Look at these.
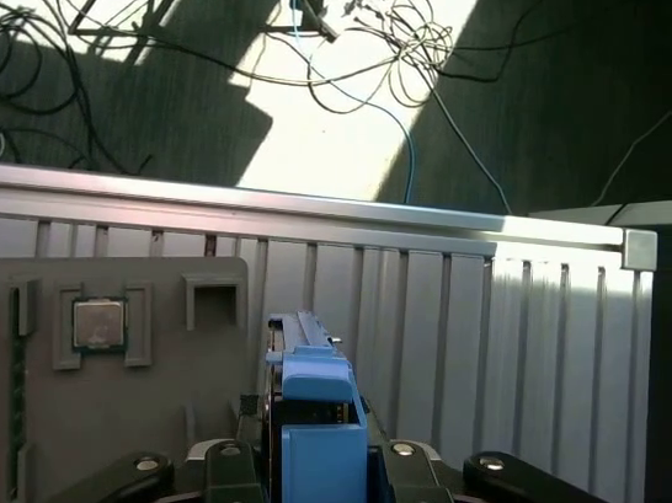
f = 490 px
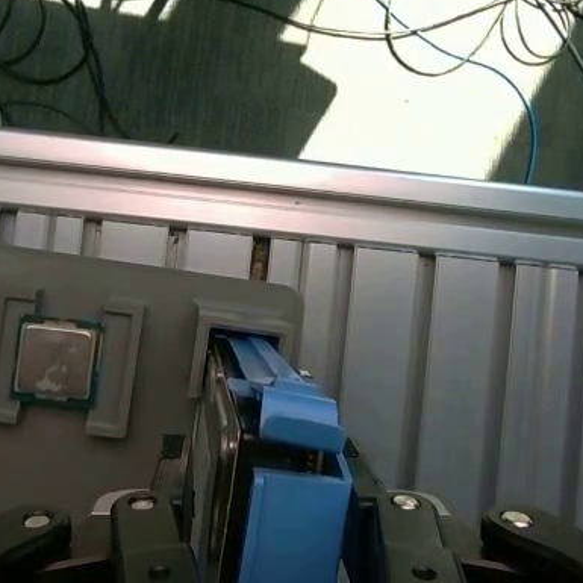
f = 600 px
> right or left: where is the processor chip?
left
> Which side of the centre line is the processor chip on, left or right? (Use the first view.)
left
